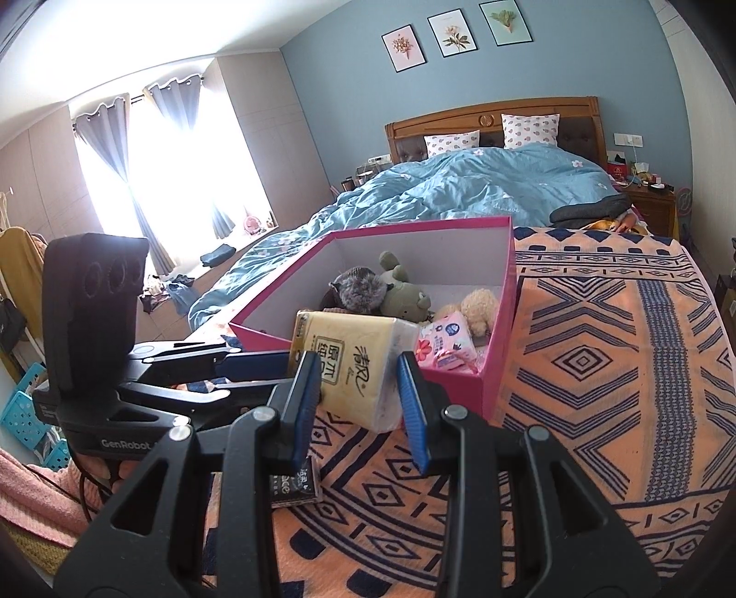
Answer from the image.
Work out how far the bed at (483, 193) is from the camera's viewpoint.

Around 0.97 meters

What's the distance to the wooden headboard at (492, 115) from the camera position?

Around 1.56 meters

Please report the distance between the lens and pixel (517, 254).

Around 0.41 meters

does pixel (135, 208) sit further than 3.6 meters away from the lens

No

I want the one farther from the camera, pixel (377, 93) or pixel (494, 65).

Pixel (377, 93)

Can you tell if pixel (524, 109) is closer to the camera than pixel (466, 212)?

No

